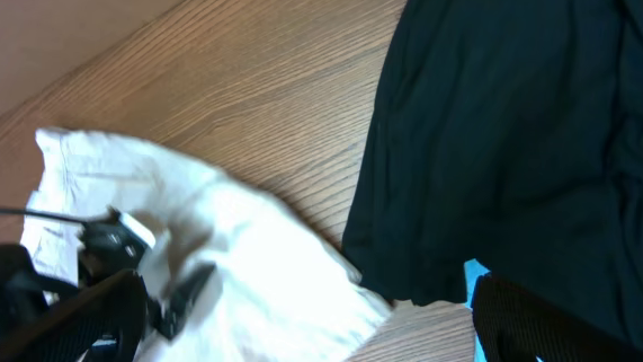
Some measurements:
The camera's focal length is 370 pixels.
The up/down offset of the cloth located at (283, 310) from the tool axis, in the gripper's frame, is 24.5 centimetres down.
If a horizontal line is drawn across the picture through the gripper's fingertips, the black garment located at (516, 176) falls above it.
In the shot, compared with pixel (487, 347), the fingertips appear higher.
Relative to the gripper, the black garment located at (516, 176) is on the right.
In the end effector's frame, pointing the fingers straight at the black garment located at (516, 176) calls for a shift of 17.9 centimetres to the right and 7.5 centimetres down.
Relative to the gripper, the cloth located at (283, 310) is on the left.
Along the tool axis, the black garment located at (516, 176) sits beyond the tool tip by 21.0 centimetres.
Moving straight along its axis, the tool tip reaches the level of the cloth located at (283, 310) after 22.0 centimetres.
